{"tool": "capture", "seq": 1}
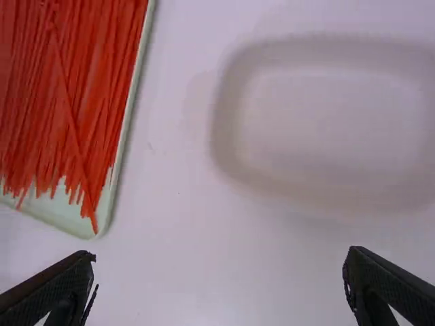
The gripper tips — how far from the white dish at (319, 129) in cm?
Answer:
It measures 18.6 centimetres.
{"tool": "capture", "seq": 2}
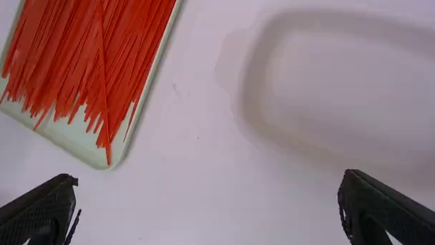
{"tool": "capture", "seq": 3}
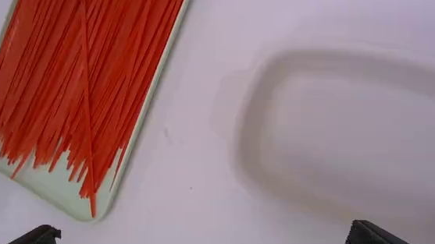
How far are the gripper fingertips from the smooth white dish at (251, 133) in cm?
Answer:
I'd put it at 19.6 centimetres.
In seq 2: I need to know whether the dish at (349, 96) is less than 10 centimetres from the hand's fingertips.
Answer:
No
